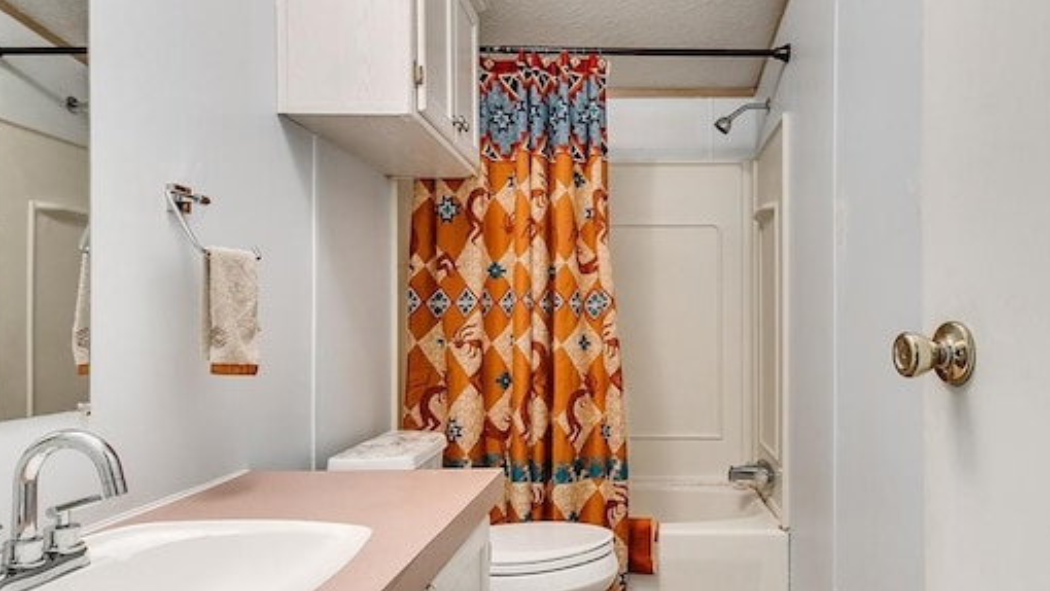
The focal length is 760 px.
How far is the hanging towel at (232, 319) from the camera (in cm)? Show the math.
Edges: (232, 248), (232, 376)
Real span ≈ 24.3 cm
Apparent span = 376 − 248 = 128 px
Depth = focal length × real span / apparent span = 760 × 24.3 / 128 = 144.3 cm
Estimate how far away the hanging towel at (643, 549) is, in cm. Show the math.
Edges: (644, 517), (642, 575)
Real span ≈ 20.7 cm
Apparent span = √((644 − 642)² + (575 − 517)²) = 58 px
Depth = focal length × real span / apparent span = 760 × 20.7 / 58 = 271.2 cm
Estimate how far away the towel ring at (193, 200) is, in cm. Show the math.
Edges: (184, 185), (256, 261)
Real span ≈ 19.8 cm
Apparent span = √((256 − 184)² + (261 − 185)²) = 105 px
Depth = focal length × real span / apparent span = 760 × 19.8 / 105 = 143.3 cm
